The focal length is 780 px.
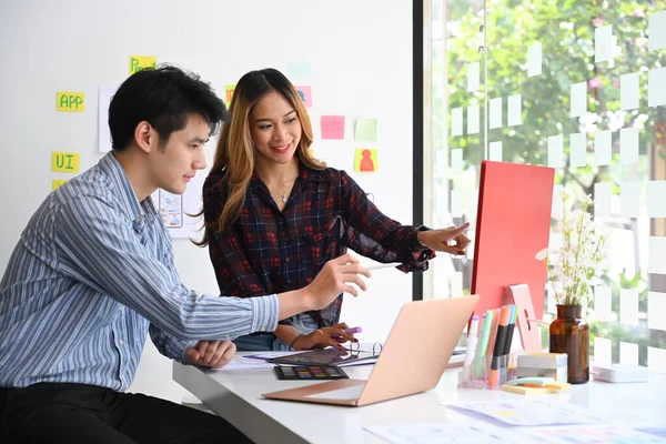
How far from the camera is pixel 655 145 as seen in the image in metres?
2.41

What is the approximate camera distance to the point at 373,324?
349 centimetres

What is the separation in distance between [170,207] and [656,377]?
2130mm

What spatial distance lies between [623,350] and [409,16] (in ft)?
5.88

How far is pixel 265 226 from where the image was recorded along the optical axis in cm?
220

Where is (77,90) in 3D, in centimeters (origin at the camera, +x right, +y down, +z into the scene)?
(-102, -52, 310)

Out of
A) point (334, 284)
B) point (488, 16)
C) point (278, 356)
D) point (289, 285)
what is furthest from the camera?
point (488, 16)

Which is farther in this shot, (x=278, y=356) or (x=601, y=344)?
(x=601, y=344)

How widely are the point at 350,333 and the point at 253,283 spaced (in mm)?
363

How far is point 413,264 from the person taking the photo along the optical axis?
7.25ft

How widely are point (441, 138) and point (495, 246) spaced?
2099 mm

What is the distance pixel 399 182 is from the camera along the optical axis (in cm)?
354

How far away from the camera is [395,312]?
11.6 feet

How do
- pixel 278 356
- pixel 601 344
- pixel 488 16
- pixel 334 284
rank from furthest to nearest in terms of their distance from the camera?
pixel 488 16 > pixel 601 344 > pixel 278 356 > pixel 334 284

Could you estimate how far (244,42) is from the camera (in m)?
3.32

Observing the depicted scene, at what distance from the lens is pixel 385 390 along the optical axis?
1249 millimetres

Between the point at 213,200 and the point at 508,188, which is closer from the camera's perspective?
the point at 508,188

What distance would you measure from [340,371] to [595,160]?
1.52m

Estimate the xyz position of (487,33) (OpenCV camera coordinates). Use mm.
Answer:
(674, -818, 3383)

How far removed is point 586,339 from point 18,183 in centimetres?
234

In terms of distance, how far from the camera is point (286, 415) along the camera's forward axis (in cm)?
114

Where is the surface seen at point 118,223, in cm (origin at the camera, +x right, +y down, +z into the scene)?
(-41, 0, 147)

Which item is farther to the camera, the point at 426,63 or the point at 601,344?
the point at 426,63
